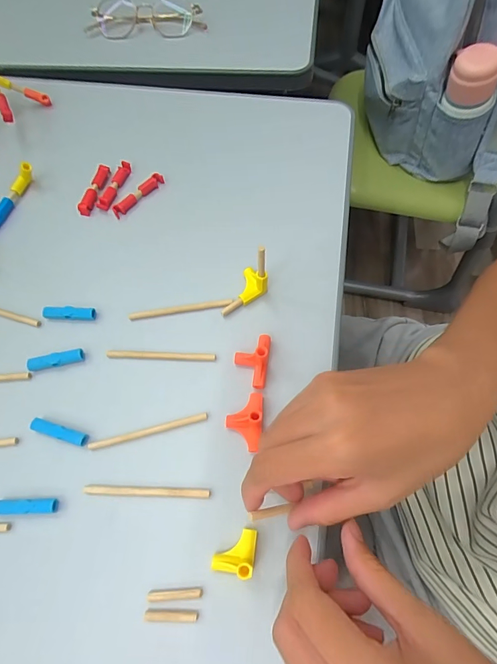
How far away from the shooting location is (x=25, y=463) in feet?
0.900

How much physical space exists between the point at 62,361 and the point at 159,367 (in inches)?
3.05

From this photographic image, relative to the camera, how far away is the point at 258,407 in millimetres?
275

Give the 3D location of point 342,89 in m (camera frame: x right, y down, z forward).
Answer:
(0.236, -0.608, 0.956)

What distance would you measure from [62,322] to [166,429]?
132mm

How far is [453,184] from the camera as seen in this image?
0.752 m

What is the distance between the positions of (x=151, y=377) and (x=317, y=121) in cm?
34.1

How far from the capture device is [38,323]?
0.320m

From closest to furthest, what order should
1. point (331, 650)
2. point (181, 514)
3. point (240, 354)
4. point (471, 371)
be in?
point (331, 650) → point (471, 371) → point (181, 514) → point (240, 354)

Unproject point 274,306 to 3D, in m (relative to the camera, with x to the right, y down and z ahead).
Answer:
(0.022, -0.022, 0.319)

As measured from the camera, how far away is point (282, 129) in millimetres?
439

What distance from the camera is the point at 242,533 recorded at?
244 millimetres

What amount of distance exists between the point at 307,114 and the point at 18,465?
0.442m

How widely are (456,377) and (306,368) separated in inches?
4.42

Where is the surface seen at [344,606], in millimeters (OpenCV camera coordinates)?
(52, 149, 207)

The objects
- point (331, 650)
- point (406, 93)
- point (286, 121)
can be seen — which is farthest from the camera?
point (406, 93)

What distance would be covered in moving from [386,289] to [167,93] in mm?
779

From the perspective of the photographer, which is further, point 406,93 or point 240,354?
point 406,93

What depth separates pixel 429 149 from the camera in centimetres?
70.3

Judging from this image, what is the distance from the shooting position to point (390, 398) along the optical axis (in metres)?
0.197

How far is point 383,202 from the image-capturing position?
2.497 feet

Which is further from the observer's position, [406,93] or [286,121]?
[406,93]

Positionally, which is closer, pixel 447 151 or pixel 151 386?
pixel 151 386
